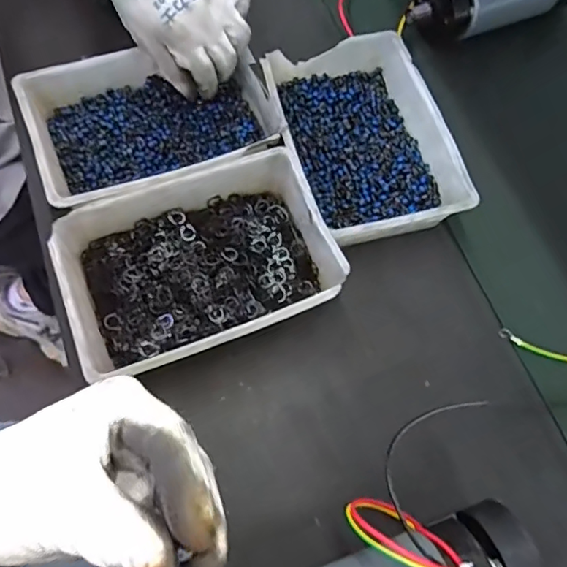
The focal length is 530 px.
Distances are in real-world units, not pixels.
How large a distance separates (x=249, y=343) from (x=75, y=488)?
0.219 meters

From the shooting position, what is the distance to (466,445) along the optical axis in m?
0.409

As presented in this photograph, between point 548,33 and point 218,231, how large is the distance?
484mm

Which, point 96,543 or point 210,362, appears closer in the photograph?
point 96,543

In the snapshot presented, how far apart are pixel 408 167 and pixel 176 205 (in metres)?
0.214

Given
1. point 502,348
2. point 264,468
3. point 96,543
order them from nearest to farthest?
point 96,543
point 264,468
point 502,348

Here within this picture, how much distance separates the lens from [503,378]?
1.409 feet

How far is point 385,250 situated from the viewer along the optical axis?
467mm

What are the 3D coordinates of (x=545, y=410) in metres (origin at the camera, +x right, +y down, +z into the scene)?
(0.209, 0.101, 0.421)

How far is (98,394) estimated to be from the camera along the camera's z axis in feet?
0.802

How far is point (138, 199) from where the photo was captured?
418 mm

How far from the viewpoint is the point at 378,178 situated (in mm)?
486

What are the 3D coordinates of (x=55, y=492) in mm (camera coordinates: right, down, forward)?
(-94, 86, 217)

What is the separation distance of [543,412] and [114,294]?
1.157 ft

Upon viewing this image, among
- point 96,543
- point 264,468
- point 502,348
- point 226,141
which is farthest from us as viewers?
point 226,141

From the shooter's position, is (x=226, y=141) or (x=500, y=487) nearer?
(x=500, y=487)

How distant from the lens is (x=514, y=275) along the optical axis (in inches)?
18.88

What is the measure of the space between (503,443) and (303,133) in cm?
32.0

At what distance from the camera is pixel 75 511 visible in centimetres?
21.0

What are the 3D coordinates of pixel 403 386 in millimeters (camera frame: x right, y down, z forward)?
(96, 82, 420)

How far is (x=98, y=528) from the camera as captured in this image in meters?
0.201

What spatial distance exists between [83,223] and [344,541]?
0.999ft

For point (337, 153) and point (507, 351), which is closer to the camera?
point (507, 351)
